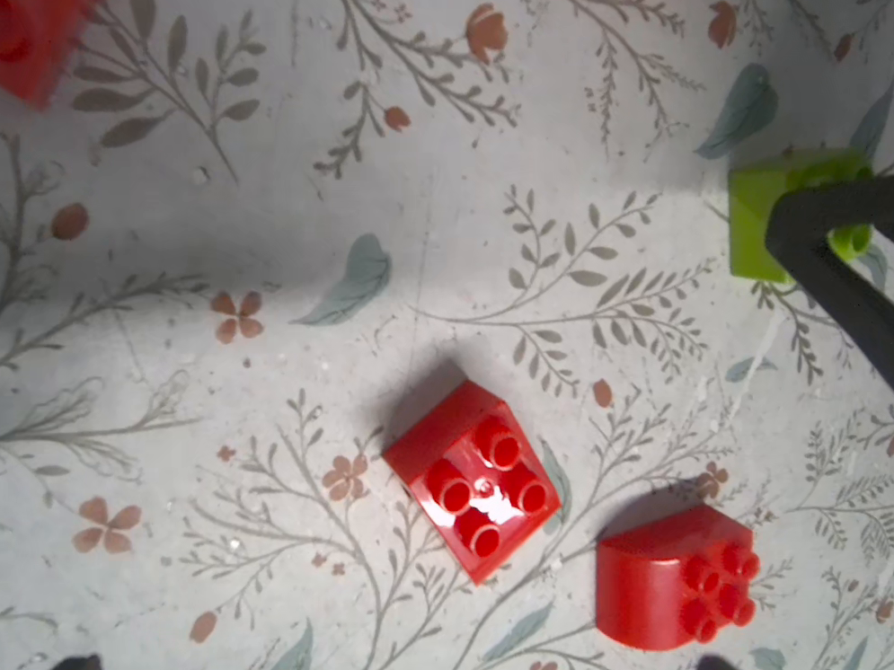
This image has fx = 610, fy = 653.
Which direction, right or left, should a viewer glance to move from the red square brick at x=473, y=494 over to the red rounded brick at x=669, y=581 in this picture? right
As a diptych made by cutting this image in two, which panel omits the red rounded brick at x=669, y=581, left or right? left
